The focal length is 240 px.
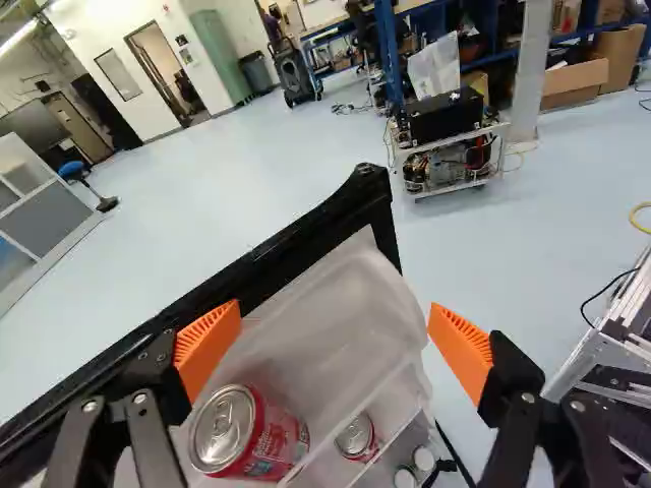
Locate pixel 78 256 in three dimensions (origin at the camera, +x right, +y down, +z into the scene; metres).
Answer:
(-2.814, 0.029, 2.592)

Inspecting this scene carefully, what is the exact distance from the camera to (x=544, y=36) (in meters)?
1.219

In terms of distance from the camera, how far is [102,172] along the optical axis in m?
5.924

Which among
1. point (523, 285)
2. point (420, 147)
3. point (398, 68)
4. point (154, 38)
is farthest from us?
point (154, 38)

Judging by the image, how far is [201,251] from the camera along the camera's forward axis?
1.858 meters

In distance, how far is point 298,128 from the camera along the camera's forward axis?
3389mm

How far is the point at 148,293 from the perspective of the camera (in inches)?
66.15

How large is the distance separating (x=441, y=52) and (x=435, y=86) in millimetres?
144

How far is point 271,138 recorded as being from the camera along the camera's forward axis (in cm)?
343.4

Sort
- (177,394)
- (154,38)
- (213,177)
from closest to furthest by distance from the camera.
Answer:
(177,394)
(213,177)
(154,38)

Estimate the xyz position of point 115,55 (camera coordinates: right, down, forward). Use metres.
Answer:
(-5.224, -4.708, 5.497)

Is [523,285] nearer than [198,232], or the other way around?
[523,285]

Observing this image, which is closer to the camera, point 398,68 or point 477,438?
point 477,438

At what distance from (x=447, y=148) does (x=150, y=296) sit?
80.98 inches

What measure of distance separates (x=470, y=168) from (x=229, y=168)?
2.840 meters

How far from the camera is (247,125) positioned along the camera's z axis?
14.850ft

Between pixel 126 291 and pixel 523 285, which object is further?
pixel 126 291

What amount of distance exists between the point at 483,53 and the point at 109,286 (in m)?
3.389

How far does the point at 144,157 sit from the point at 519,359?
7550 millimetres

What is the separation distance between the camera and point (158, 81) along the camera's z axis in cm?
610.0

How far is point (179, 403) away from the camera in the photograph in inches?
4.47

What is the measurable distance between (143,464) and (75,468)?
0.022 meters

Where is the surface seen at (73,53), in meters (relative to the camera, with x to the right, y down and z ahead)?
(-6.315, -4.837, 5.456)
